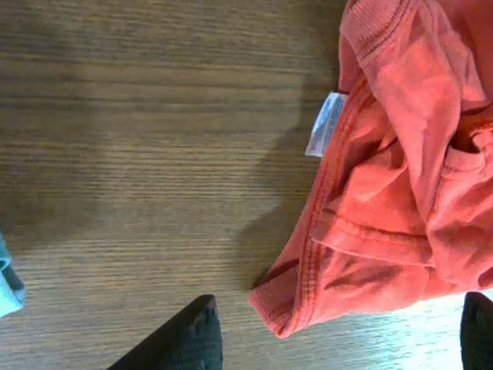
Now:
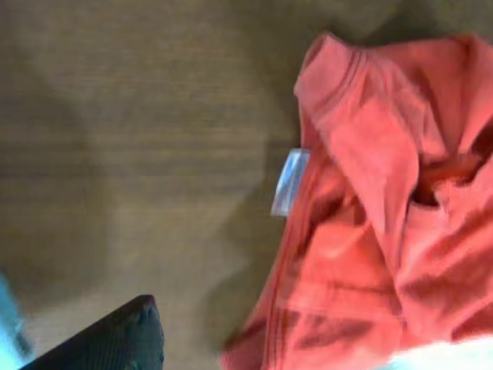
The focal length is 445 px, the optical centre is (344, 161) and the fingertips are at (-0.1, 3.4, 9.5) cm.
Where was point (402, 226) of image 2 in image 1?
[439, 170]
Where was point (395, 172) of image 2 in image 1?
[436, 115]
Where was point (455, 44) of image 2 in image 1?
out of view
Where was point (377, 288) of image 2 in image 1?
[408, 232]
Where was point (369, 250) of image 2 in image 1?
[402, 194]
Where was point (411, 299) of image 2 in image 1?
[441, 245]
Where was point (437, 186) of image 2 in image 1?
[476, 132]
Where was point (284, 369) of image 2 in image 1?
[316, 308]
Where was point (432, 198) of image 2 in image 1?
[470, 144]
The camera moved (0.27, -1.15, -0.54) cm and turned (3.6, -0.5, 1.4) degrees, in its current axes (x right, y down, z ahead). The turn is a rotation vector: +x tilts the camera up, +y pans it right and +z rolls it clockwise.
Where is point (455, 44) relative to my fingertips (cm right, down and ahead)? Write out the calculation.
In image 1: out of view, so can't triangulate
Depth by eye ≈ 22.9 cm
Right of the camera = (x - centre x) * depth / focal length = (455 - 344) * 22.9 / 445 = 5.7 cm
Down from the camera = (y - centre y) * depth / focal length = (44 - 161) * 22.9 / 445 = -6.0 cm
Offset = (right, down, depth) - fingertips = (5.7, -6.0, 22.9) - (-0.1, 3.4, 9.5) = (5.8, -9.4, 13.4) cm
Would the fingertips close on that exact spot? no
